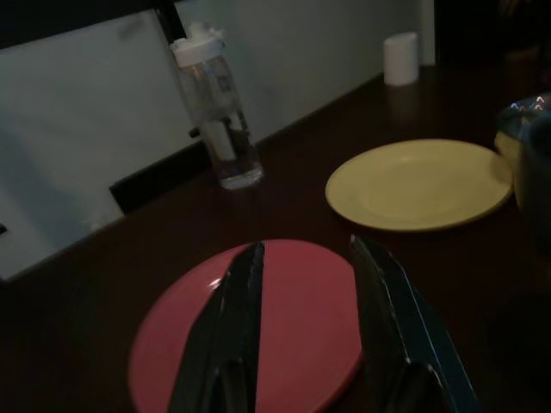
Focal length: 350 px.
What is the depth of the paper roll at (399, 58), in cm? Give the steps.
Physical size ≈ 7.1 cm
Edges: (384, 58), (417, 58)
Apparent size = 417 − 384 = 33 px
Distance = focal length × physical size ÷ apparent size = 350 × 7.1 ÷ 33 = 75.3 cm
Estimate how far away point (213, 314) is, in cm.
7.5
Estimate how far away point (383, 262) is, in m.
0.085
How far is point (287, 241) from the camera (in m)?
0.361
